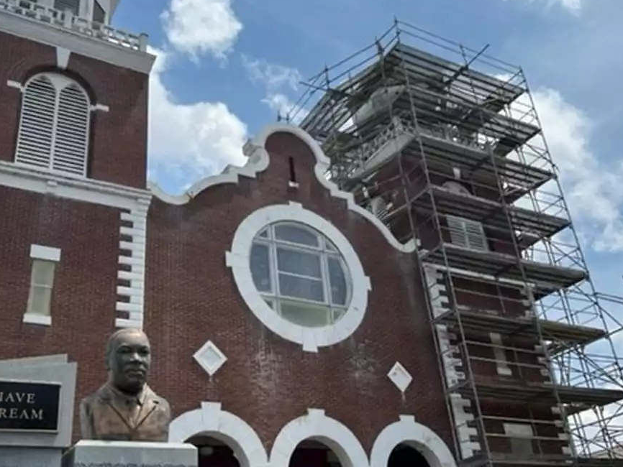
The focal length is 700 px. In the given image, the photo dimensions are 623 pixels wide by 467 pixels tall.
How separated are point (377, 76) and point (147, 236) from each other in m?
13.2

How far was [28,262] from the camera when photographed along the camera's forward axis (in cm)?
1515

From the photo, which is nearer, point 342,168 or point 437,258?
point 437,258

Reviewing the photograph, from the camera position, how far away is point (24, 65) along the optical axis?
17.7 metres

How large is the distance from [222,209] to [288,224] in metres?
2.15

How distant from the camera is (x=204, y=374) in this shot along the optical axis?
52.7ft

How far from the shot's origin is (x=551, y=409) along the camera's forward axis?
21217 millimetres

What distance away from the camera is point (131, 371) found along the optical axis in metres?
7.92

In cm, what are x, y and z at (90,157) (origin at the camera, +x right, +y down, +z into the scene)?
(-557, -191, 1752)

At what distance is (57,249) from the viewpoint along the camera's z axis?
1557 centimetres

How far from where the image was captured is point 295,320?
60.8ft

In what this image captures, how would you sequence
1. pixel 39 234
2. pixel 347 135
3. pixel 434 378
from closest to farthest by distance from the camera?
1. pixel 39 234
2. pixel 434 378
3. pixel 347 135

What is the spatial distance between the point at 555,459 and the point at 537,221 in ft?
28.4

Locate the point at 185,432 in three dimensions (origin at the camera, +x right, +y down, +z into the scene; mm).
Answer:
(-2736, 4328, 15129)

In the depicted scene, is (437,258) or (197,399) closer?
(197,399)

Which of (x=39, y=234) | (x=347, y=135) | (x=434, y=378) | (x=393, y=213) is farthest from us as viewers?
(x=347, y=135)

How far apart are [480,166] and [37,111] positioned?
14.7m

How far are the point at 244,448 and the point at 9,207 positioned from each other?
7.57m

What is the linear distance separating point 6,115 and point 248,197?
6527mm

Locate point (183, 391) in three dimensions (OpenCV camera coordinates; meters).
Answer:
(-2.85, 3.53, 15.58)

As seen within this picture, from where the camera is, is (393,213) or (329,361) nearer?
(329,361)

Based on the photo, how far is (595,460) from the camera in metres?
19.5

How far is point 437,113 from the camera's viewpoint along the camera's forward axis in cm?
2575
